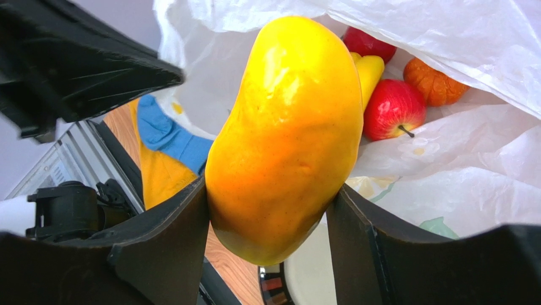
From the viewpoint of this photo, the bag seen at (x=444, y=191) is 8 in away.
The distance from the mango seen at (x=285, y=127) to the bag seen at (x=444, y=191) is 7 in.
In this image, the depth of the surface at (x=299, y=170) is roughly 4 in.
Seen from the camera, the surface at (x=417, y=43) lies at a depth of 8 in.
The range from the camera to the mango seen at (x=285, y=127) is 4 in.
Comparing how far the surface at (x=375, y=140) and the surface at (x=119, y=46) are from the camera, the farther is the surface at (x=375, y=140).
